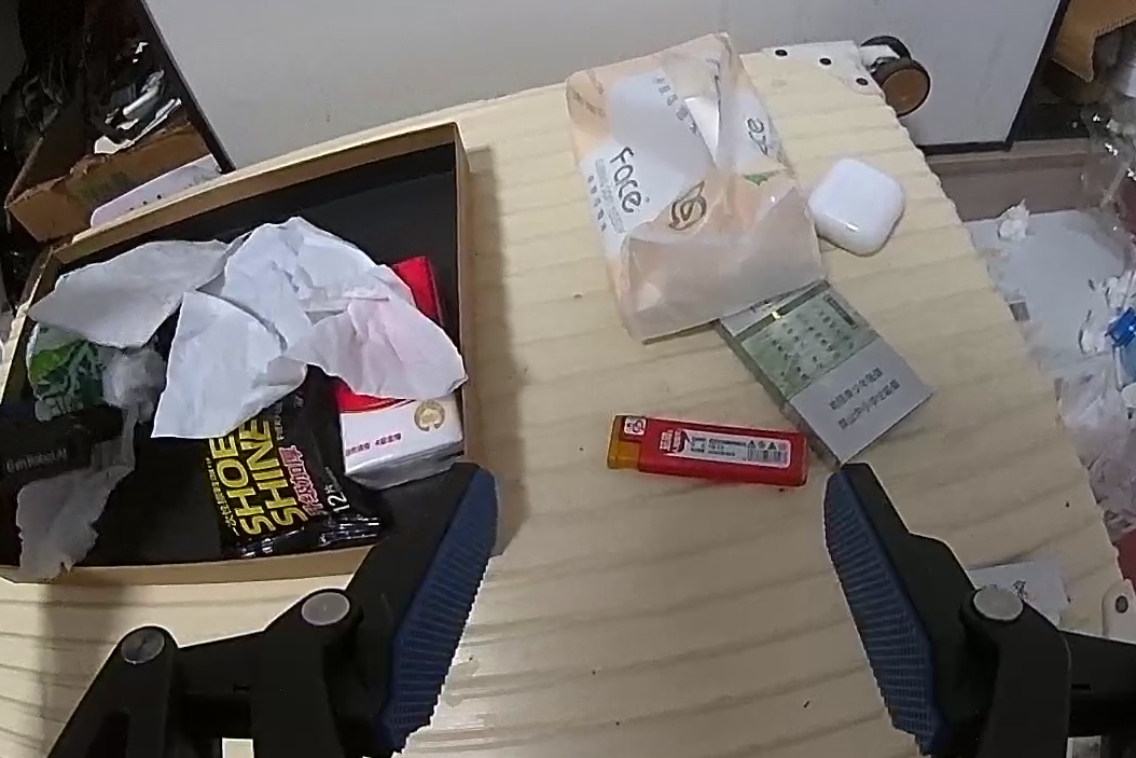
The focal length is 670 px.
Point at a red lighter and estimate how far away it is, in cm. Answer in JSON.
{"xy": [714, 450], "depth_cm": 24.6}
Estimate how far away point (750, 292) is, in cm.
26.3
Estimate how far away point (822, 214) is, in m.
0.303
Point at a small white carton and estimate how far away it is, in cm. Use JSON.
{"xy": [401, 439], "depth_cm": 23.4}
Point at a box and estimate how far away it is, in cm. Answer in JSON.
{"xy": [466, 266], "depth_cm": 27.7}
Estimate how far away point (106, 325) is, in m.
0.242
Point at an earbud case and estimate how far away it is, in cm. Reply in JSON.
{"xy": [859, 207], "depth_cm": 30.4}
